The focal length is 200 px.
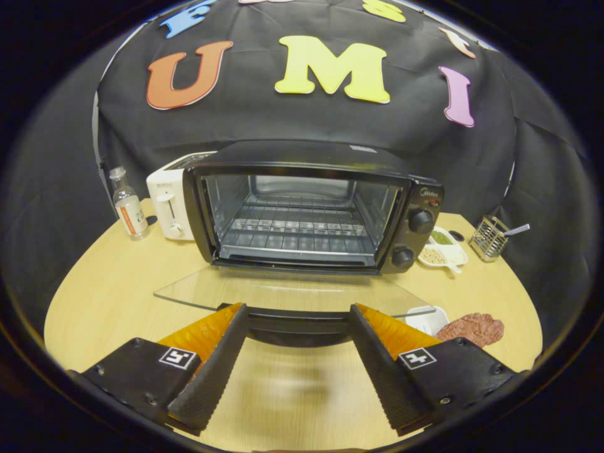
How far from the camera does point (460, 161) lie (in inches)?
21.11

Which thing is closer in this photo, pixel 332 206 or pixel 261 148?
pixel 261 148

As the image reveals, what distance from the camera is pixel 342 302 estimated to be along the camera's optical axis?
28.3 cm

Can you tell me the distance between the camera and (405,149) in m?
0.54

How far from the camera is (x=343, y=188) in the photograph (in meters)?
0.45

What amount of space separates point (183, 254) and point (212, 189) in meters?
0.19

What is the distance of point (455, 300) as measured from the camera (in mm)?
274

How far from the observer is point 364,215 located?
0.38m

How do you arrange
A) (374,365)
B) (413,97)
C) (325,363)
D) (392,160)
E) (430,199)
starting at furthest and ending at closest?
1. (413,97)
2. (392,160)
3. (430,199)
4. (325,363)
5. (374,365)

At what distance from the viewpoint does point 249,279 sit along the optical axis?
31.2 centimetres

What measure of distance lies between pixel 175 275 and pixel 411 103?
31.56 inches

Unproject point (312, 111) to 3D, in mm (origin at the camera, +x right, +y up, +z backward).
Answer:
(29, 373, -481)

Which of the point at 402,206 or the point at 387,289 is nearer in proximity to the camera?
the point at 402,206

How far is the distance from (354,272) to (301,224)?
0.15m

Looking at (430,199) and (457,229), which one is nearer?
(430,199)

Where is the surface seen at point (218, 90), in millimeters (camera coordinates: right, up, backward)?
(-244, 460, -418)

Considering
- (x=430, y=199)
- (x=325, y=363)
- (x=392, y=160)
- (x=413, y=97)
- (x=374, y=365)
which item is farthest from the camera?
(x=413, y=97)

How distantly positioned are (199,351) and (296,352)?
7.10 inches

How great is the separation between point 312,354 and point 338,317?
126mm

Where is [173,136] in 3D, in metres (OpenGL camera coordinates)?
(-0.400, 0.327, -0.474)

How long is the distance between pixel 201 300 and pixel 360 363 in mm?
250

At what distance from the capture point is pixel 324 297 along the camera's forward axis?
0.952ft

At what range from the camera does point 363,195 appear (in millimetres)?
386
